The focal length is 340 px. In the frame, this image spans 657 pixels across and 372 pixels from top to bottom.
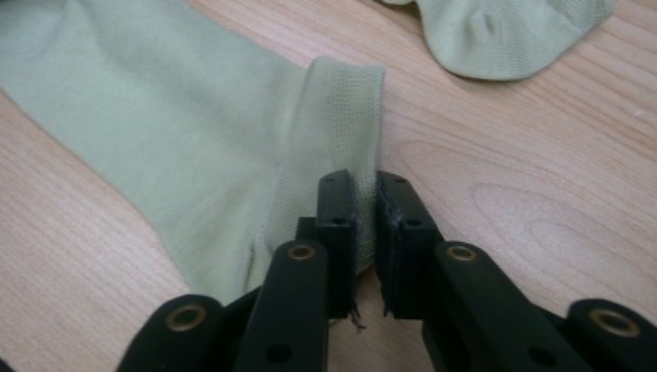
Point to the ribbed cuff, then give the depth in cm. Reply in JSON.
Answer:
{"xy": [341, 117], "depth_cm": 10.4}

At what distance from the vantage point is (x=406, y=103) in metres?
0.126

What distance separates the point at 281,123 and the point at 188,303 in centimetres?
6.1

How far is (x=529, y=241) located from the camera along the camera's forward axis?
11.2 cm

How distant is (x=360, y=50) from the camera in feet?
0.436

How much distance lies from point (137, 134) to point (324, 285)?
98mm

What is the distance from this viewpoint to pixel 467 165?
0.120 m

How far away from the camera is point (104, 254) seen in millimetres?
110

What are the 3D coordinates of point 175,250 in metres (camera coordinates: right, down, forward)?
(-0.046, 0.019, 0.101)

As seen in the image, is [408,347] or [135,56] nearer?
[408,347]

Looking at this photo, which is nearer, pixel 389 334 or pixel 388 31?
pixel 389 334

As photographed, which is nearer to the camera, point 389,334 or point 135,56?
point 389,334

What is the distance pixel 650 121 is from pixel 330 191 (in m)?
0.128

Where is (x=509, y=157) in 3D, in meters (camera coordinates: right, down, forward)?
(0.065, -0.010, 0.121)

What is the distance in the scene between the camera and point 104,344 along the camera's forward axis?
0.102m

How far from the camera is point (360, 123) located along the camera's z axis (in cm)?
10.2

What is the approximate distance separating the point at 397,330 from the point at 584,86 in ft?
0.385

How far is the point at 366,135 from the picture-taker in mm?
100
